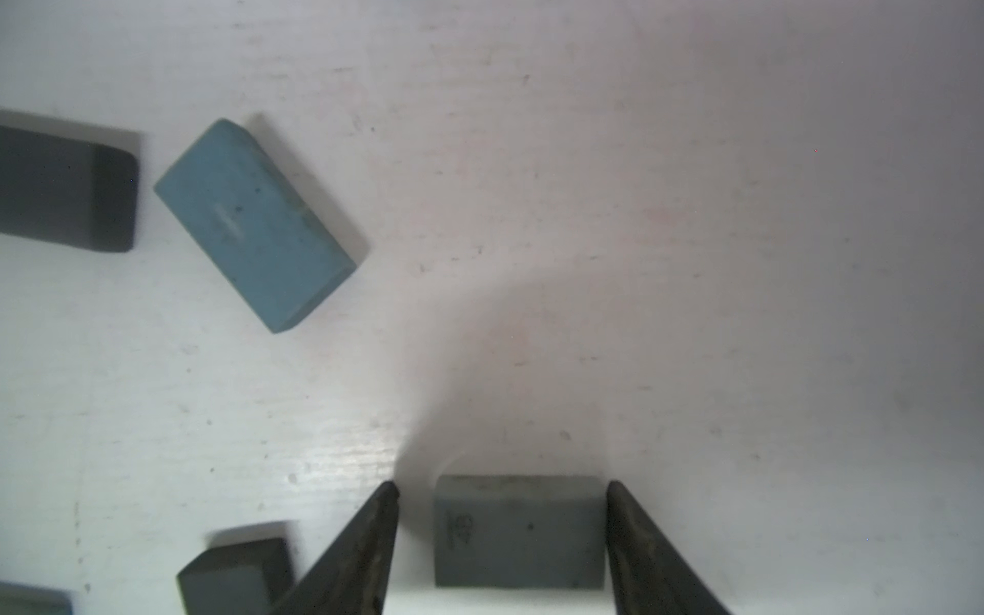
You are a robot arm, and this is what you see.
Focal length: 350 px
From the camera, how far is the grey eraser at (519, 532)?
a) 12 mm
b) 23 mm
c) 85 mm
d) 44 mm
c)
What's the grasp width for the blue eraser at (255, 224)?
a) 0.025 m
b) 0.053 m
a)
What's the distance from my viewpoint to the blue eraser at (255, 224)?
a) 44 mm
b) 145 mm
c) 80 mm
c)
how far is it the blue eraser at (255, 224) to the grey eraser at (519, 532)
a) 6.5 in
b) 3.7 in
b)
